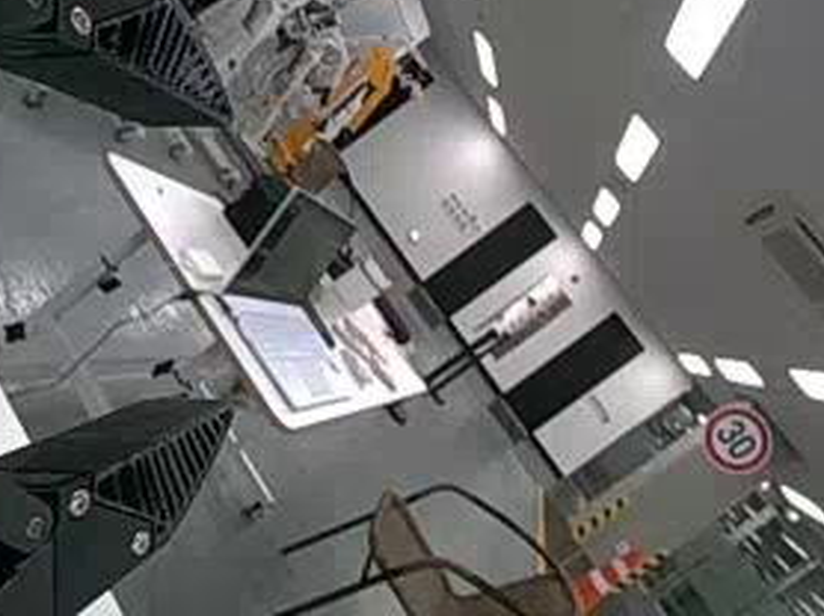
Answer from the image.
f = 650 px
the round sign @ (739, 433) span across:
454 millimeters.
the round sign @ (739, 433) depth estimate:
4384 millimeters.
